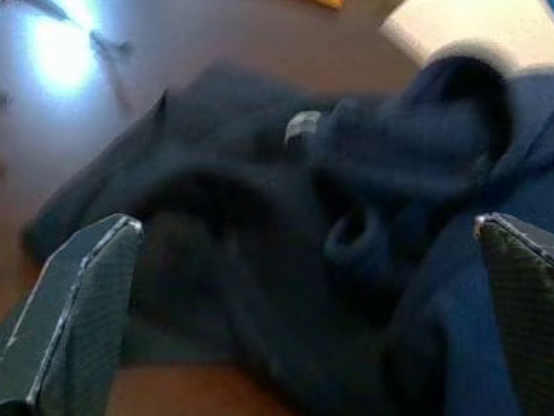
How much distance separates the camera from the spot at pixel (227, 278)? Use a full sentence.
The distance between the lens and the spot at pixel (227, 278) is 10.2 inches.
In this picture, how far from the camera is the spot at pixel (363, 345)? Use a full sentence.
The range from the camera to the spot at pixel (363, 345) is 9.7 inches.
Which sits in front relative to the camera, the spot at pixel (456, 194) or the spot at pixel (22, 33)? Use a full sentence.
Of the spot at pixel (456, 194) and the spot at pixel (22, 33), the one in front from the camera's view is the spot at pixel (456, 194).
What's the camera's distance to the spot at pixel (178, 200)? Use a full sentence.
The estimated depth of the spot at pixel (178, 200) from the camera is 10.0 inches.
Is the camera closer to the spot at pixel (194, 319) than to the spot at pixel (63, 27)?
Yes.
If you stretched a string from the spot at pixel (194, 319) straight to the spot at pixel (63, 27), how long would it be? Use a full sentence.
distance from the spot at pixel (194, 319) to the spot at pixel (63, 27) is roughly 10.7 inches
